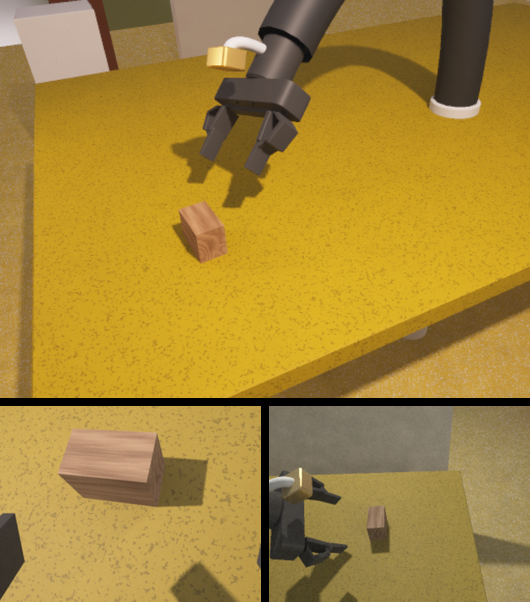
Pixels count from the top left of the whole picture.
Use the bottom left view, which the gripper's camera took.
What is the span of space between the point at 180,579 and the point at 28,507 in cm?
13.4

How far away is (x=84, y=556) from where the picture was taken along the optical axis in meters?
0.198

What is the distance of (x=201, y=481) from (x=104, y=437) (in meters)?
0.076

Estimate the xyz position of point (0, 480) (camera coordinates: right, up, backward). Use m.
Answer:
(-0.115, 0.021, -0.242)

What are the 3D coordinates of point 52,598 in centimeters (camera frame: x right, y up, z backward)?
(-5.5, -6.6, -19.2)

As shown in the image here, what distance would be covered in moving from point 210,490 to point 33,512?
5.47 inches

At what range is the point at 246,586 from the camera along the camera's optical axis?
0.543 feet

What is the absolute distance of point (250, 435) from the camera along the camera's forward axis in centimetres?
20.0

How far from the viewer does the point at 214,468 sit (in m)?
0.197

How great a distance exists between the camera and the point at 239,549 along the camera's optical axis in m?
0.174

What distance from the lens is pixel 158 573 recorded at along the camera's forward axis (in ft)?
0.593

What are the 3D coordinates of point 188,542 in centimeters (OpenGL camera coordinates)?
(3.9, -2.6, -18.3)

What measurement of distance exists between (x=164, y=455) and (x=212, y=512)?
5.9 centimetres

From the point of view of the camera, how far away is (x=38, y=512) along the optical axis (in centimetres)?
22.0

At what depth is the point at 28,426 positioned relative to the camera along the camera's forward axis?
257 mm

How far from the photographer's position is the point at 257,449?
7.66 inches
